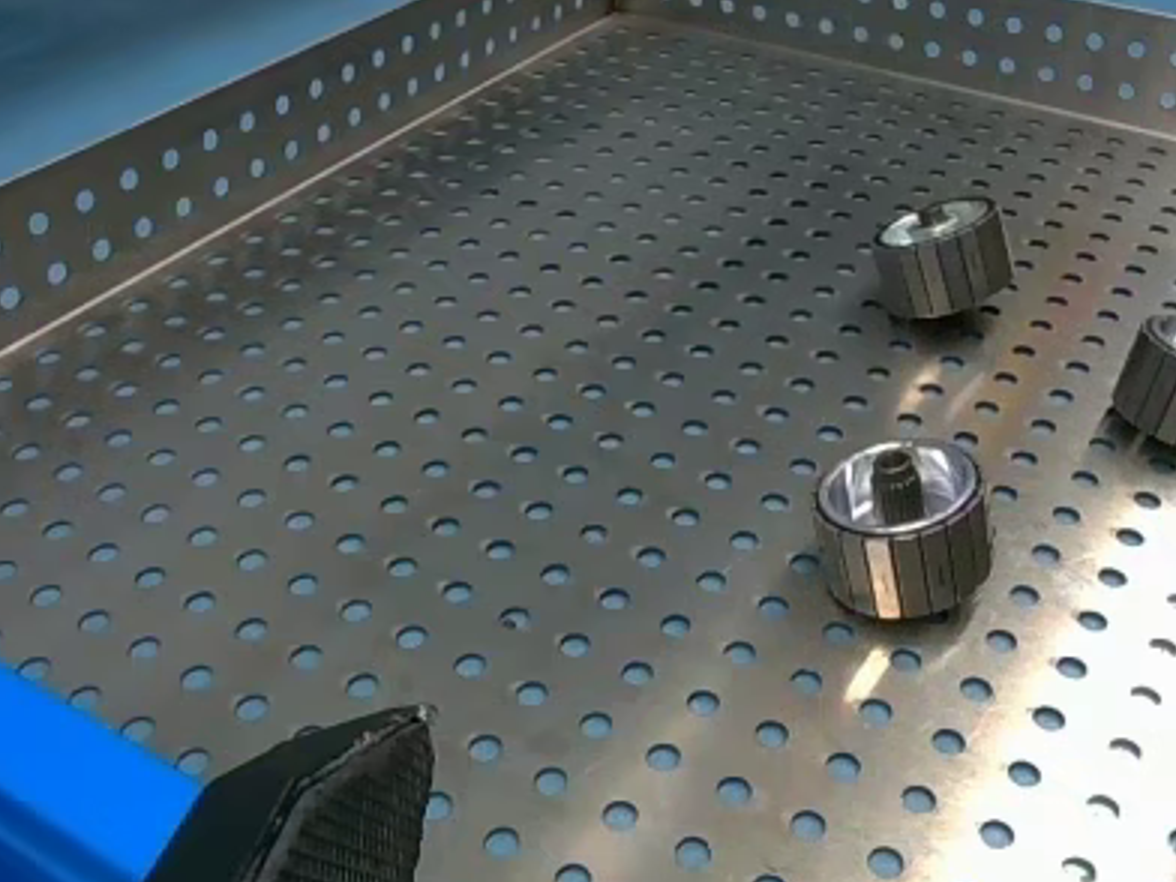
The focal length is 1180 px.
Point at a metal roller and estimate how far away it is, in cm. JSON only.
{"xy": [904, 508], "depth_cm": 24.1}
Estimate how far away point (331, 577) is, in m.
0.252
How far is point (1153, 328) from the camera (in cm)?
29.0
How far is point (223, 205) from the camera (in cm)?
36.1
